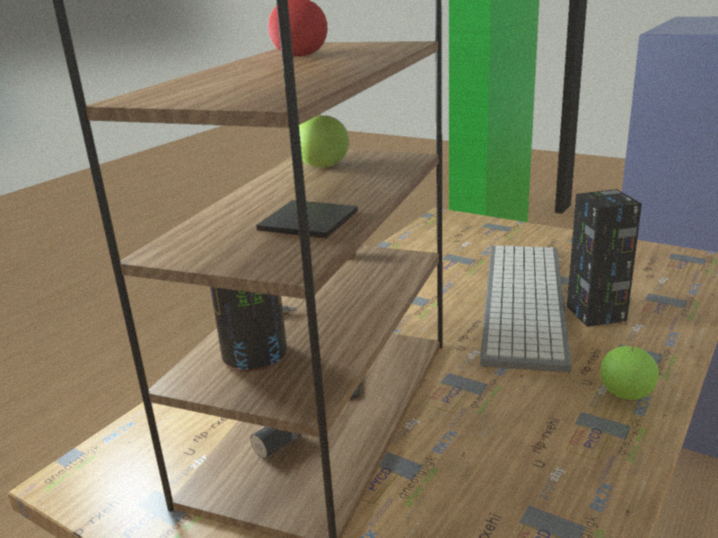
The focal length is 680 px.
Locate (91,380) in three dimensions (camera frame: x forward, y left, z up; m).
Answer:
(2.744, 1.076, -0.449)

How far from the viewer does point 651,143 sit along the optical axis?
1891 millimetres

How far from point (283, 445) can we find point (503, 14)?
7.014 ft

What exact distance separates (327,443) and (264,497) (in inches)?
6.91

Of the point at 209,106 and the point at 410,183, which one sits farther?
the point at 410,183

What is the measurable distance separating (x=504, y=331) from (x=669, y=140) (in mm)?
1098

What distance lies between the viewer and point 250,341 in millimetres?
724

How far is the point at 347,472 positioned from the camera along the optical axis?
0.806m

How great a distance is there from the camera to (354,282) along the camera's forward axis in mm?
933

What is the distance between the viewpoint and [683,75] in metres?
1.784

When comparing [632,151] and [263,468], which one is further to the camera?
[632,151]

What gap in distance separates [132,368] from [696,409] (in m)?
2.096

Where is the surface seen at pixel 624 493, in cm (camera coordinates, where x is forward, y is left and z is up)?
(76.9, -29.8, -25.3)

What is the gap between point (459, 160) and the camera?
8.898 ft

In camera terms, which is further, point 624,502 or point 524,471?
point 524,471

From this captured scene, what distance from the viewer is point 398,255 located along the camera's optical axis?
1.004m

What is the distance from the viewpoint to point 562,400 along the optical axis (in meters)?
0.932
